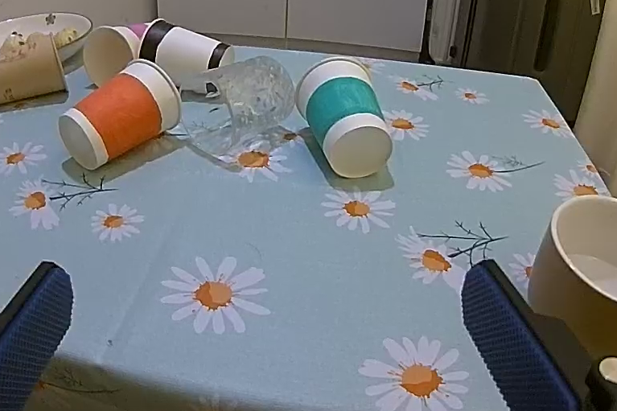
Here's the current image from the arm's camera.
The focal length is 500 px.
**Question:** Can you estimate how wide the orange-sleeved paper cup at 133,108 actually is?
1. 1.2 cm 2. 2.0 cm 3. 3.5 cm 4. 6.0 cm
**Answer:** 4. 6.0 cm

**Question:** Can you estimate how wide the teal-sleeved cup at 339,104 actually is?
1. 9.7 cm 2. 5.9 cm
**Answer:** 2. 5.9 cm

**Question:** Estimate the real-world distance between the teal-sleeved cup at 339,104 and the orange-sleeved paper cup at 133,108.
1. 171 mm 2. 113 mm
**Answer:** 1. 171 mm

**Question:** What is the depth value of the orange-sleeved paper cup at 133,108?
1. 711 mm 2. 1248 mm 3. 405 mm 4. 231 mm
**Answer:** 3. 405 mm

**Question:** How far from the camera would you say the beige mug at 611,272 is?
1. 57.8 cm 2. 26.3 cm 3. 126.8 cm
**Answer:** 2. 26.3 cm

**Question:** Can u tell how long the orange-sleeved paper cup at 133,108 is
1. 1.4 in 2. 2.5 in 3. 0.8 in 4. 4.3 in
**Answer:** 4. 4.3 in

